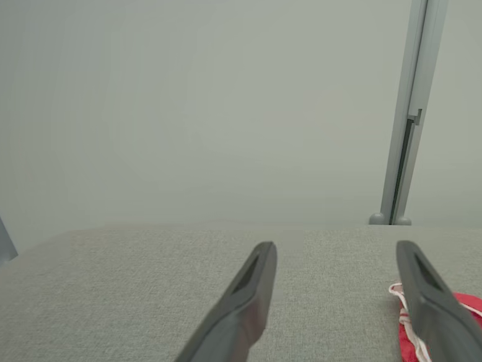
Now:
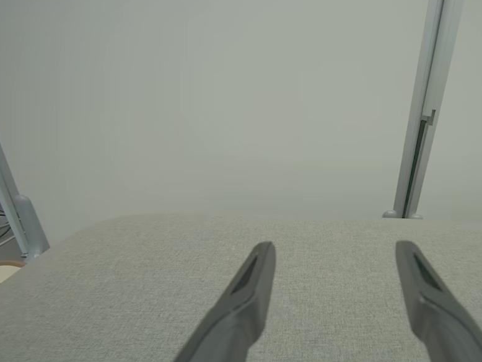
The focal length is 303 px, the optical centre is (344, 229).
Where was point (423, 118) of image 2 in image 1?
[409, 118]
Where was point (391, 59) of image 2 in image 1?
[375, 57]
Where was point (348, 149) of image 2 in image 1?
[332, 151]
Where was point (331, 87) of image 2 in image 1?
[313, 86]
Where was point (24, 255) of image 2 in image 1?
out of view
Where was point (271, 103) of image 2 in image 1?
[249, 103]
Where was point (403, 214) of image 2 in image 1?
[390, 218]
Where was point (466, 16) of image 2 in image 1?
[452, 11]
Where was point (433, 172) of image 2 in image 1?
[421, 174]
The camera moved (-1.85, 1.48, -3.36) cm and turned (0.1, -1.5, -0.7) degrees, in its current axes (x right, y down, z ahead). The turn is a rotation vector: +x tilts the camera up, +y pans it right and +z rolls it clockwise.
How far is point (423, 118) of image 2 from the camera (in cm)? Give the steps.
Same point in image 1: (409, 118)
Lens distortion: small
With the camera's turn undone = (409, 118) rotated by (-0.1, 1.5, 0.7) degrees = (419, 119)
Shift in x = 419 - 423 = -4 px, too small to triangulate
Depth by eye: about 72.1 cm
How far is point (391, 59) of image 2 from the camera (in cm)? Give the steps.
Same point in image 1: (375, 57)
Lens distortion: small
With the camera's turn undone = (375, 57) rotated by (-0.1, 1.5, 0.7) degrees = (385, 58)
Shift in x = 385 - 391 = -6 px, too small to triangulate
Depth by eye: about 66.1 cm
